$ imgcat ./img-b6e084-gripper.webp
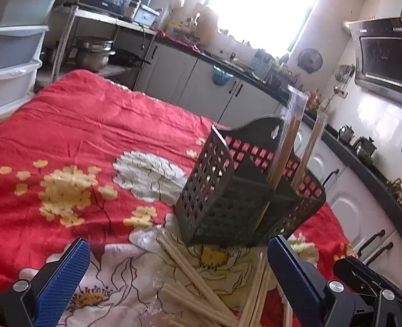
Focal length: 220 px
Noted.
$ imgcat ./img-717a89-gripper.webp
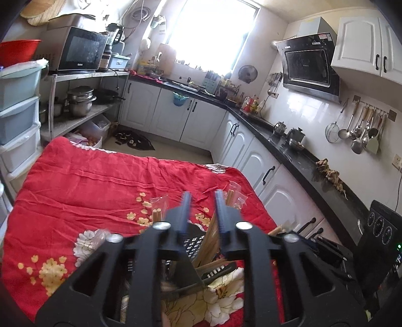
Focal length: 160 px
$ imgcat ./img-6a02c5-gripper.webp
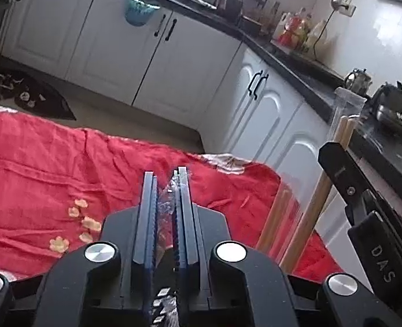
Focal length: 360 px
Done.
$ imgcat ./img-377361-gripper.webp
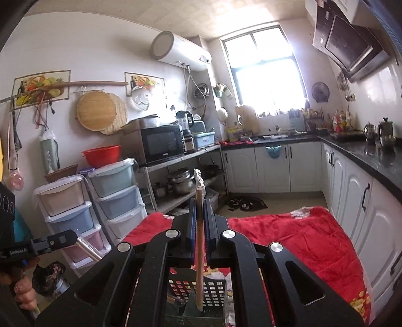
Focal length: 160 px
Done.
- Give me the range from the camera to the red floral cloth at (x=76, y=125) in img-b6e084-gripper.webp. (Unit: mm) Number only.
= 318
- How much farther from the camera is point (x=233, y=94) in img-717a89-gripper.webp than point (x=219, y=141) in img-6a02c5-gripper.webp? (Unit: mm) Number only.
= 324
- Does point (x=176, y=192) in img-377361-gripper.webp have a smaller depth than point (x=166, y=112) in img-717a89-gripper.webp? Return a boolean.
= True
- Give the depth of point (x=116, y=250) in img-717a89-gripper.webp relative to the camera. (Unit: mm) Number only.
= 59
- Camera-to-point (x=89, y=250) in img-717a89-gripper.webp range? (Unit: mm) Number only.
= 200
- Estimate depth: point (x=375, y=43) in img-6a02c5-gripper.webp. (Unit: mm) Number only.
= 1629
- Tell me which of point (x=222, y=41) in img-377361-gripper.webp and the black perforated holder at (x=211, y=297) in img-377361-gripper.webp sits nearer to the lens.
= black perforated holder at (x=211, y=297) in img-377361-gripper.webp
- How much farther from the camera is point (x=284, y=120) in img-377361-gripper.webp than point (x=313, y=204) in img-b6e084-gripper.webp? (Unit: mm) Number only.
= 1637
